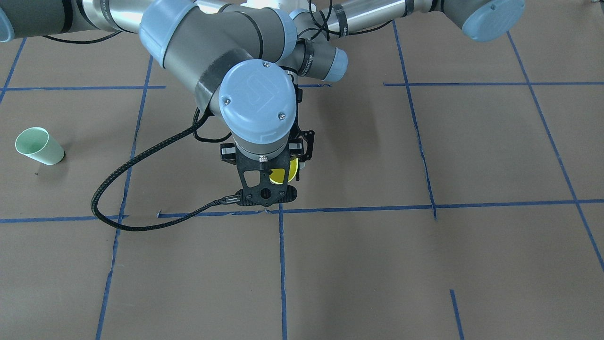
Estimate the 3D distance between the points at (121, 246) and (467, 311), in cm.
83.1
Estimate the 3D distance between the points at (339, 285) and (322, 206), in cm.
19.7
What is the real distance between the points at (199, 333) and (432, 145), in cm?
76.8
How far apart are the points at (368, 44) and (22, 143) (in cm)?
101.8
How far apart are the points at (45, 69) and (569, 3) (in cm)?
179.9
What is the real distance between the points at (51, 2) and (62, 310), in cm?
62.7
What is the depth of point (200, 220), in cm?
81.3
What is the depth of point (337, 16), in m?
0.780
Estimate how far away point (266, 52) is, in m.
0.434
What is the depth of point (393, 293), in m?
0.763
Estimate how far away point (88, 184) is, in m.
0.842
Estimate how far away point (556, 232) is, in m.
0.845
